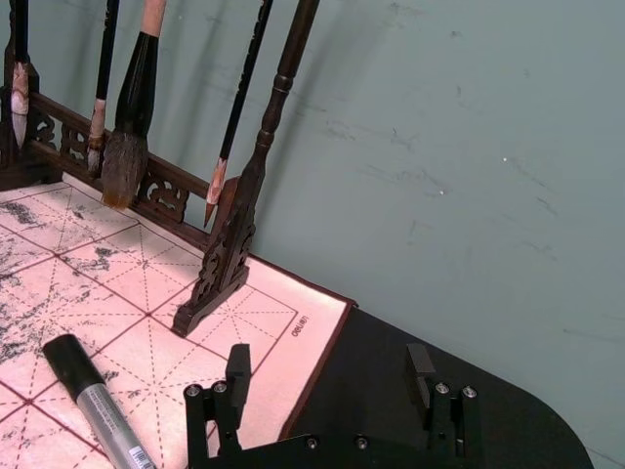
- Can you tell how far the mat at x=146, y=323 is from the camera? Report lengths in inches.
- 12.0 in
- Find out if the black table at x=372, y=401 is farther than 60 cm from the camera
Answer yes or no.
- no
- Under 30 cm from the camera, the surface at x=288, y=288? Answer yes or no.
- no
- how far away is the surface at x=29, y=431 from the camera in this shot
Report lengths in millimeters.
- 213 mm
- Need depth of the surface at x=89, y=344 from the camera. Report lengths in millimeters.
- 271 mm
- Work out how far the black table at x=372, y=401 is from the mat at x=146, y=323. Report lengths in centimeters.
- 19.2 cm
